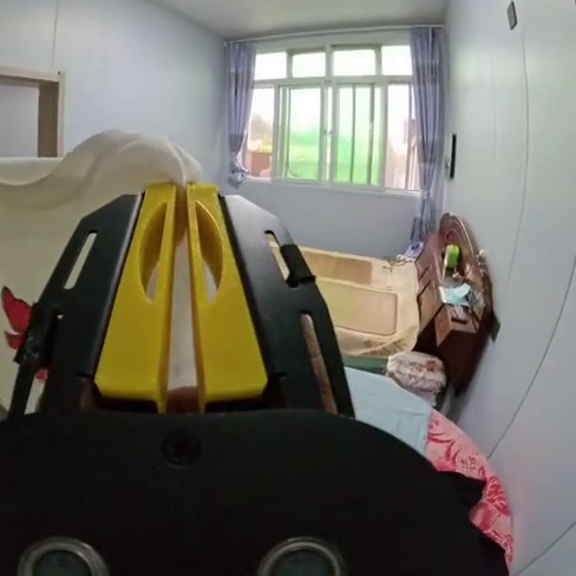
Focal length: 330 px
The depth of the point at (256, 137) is fifteen feet.
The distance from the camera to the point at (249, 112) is fourteen feet.
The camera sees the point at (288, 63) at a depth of thirteen feet.
